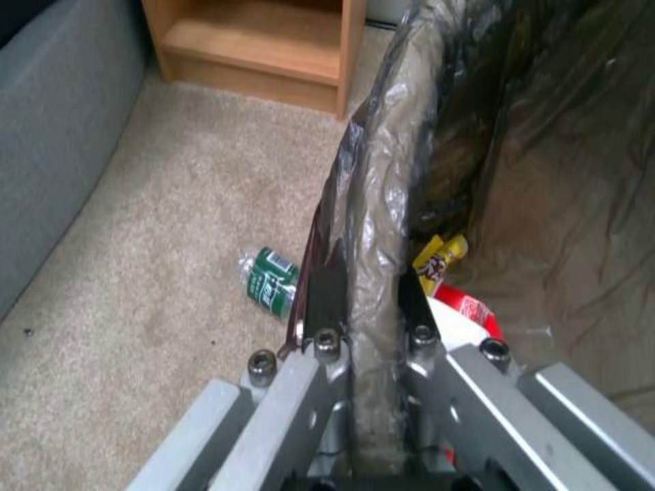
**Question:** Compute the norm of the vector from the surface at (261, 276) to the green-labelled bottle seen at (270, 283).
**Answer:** 1.6 cm

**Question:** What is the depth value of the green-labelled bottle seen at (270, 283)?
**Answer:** 48.8 cm

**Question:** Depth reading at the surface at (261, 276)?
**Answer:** 49.1 cm

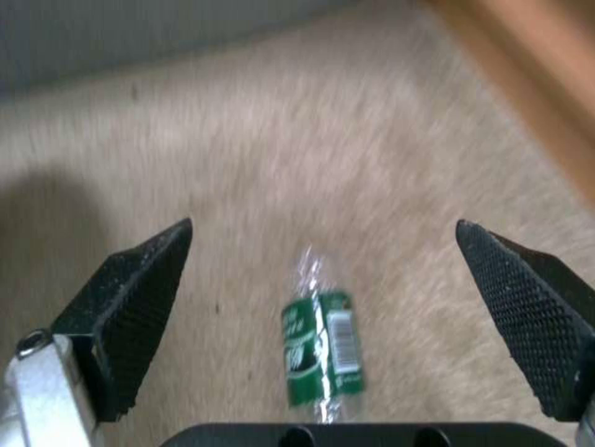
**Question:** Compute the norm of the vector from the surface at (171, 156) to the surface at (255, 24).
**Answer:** 20.0 cm

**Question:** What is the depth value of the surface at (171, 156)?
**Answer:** 35.0 cm

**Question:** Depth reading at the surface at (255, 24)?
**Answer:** 43.6 cm

